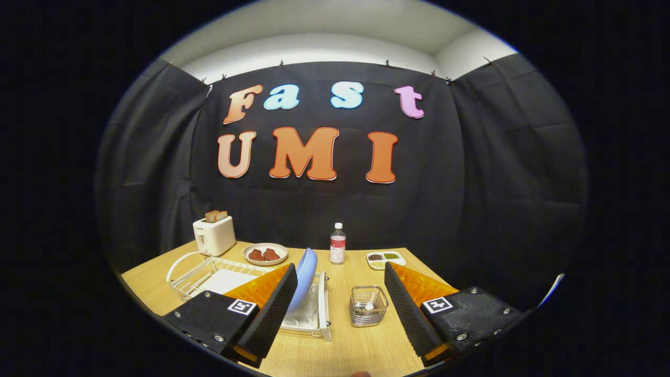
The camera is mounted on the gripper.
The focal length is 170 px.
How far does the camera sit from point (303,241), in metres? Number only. 0.839
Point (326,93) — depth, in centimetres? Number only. 79.1
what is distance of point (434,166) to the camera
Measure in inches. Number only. 31.1
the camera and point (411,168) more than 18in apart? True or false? true
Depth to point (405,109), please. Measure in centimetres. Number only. 78.6
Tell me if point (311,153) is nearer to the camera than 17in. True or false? false
